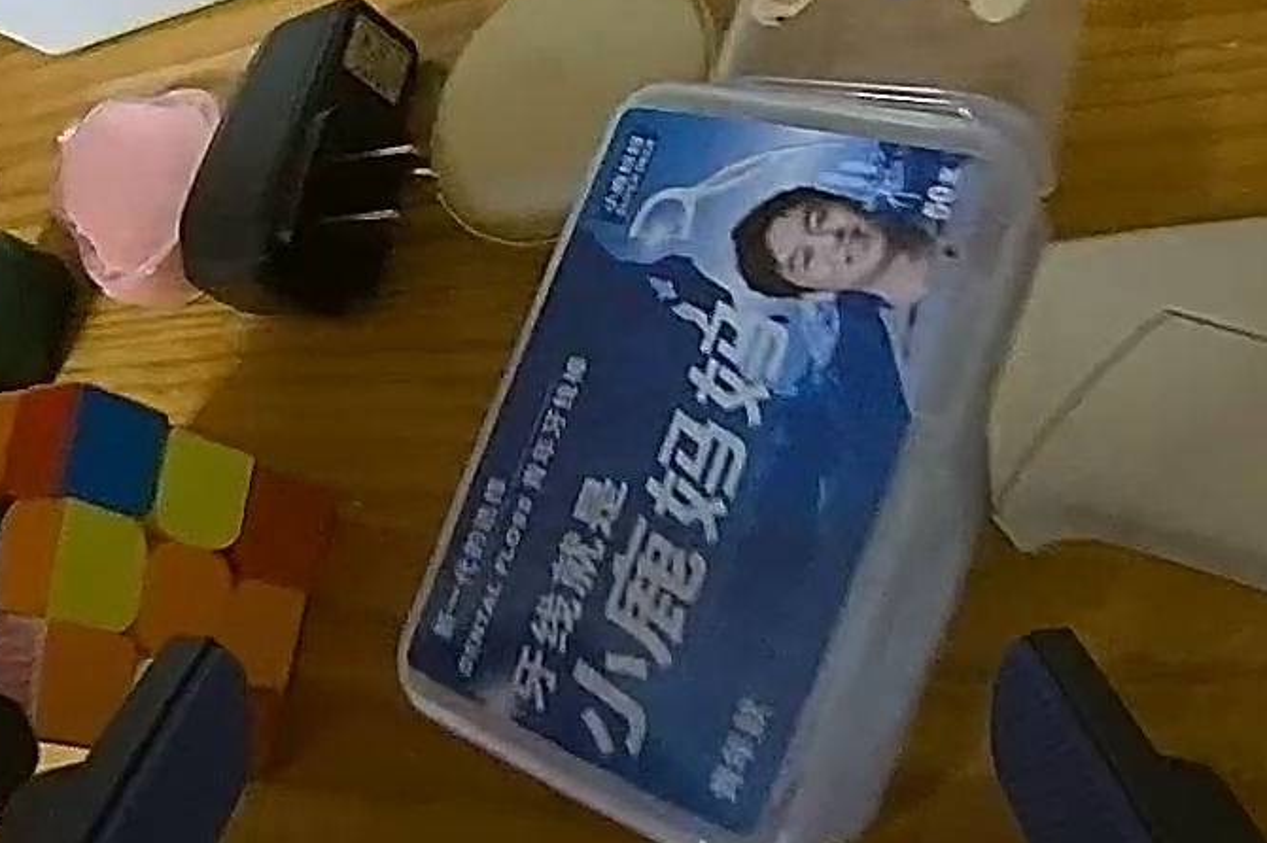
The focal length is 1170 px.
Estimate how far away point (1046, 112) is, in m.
0.138
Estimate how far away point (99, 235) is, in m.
0.240
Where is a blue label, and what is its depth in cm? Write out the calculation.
Location: (732, 460)
Opposite edges: (573, 753), (818, 130)
Apparent size = sqrt((818 - 573)**2 + (753 - 130)**2) = 669 px
Real size ~ 7.8 cm
Depth = focal length * real size / apparent size = 1170 * 7.8 / 669 = 13.6 cm
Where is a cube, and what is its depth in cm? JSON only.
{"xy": [99, 545], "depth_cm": 15.9}
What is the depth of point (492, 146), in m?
0.189
